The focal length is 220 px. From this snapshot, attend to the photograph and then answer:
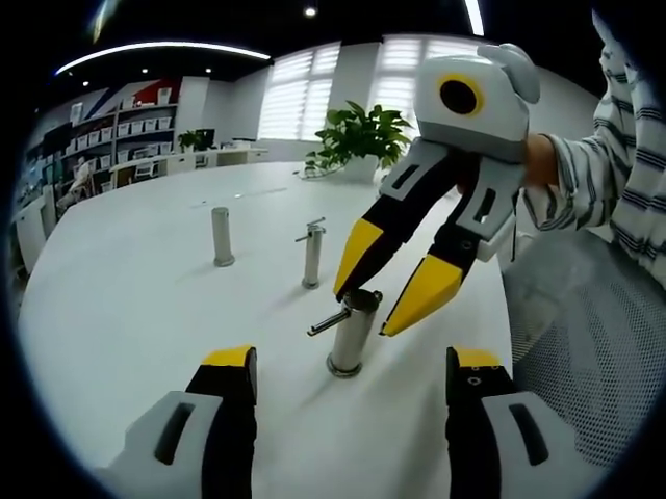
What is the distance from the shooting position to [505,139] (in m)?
0.090

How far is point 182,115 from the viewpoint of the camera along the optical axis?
302.5cm

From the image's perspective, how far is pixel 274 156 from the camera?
3494 millimetres

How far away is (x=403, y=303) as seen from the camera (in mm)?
104

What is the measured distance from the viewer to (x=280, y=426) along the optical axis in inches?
3.74

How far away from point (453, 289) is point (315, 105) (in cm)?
363.7

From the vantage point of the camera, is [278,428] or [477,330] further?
[477,330]

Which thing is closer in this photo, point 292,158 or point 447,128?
point 447,128

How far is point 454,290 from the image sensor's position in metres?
0.101

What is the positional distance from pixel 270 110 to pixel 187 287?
438.0 centimetres

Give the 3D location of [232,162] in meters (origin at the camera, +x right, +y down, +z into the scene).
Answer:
(-1.859, -1.466, 2.996)

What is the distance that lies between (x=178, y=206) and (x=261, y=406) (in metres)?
0.461

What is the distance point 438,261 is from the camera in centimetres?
10.4

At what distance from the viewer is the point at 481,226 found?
0.102 m

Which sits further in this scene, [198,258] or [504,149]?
[198,258]

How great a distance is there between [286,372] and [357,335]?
6.2 centimetres

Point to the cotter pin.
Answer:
[328,322]

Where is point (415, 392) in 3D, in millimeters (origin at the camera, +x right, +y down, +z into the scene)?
(49, 100, 130)
